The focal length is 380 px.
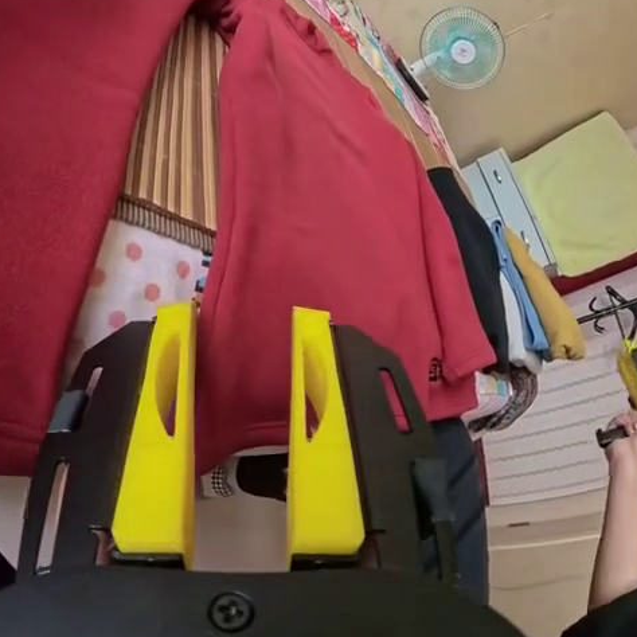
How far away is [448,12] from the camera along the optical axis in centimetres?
154.6

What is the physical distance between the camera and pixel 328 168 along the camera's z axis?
1.417 feet

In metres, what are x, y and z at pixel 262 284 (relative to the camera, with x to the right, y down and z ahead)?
(-0.039, -0.024, 0.264)

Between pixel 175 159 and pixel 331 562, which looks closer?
pixel 331 562

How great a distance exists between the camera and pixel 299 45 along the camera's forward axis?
1.945ft

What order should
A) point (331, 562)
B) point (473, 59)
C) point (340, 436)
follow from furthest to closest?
point (473, 59)
point (340, 436)
point (331, 562)

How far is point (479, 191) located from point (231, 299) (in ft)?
10.337

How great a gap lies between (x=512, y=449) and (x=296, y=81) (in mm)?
3400

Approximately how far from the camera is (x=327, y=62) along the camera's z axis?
26.93 inches

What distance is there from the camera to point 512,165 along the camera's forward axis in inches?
111.54

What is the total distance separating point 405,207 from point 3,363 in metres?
0.615

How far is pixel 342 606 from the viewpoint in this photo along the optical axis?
0.048m

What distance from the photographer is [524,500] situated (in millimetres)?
2865

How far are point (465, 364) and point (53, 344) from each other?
53.9cm

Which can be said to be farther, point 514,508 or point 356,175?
point 514,508

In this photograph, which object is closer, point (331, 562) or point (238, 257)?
point (331, 562)

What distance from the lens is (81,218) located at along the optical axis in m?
0.158

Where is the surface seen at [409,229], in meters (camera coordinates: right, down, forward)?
(0.150, -0.143, 0.604)

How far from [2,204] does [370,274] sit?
0.353 m

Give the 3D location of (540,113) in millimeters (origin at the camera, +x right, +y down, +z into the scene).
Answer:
(1840, -1592, 2539)

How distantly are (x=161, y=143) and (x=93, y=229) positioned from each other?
0.360 feet

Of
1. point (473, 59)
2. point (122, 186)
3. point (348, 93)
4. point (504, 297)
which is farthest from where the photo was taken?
point (473, 59)

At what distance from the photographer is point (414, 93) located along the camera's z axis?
1.837 meters
